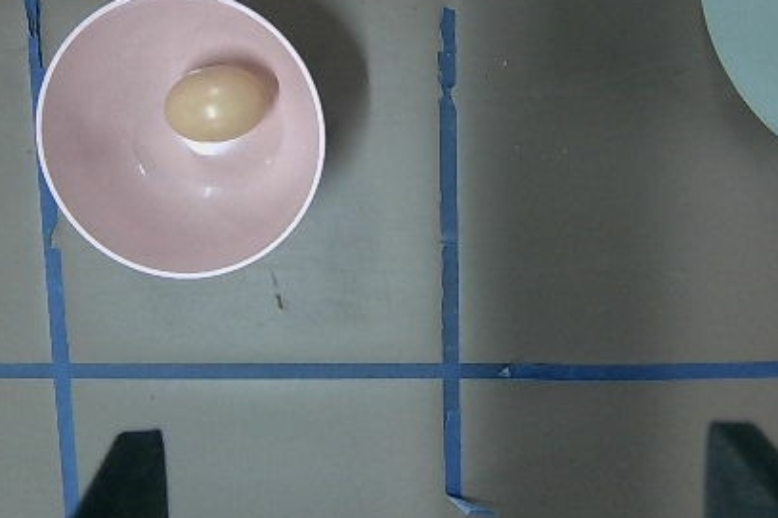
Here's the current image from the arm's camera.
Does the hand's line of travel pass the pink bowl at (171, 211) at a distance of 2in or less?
no
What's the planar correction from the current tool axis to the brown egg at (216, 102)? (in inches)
left: 3.5in / up: 1.6in
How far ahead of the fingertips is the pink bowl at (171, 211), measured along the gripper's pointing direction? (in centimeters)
34.0cm
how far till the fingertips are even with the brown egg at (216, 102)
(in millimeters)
321mm
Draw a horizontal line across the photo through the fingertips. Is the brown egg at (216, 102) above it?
yes
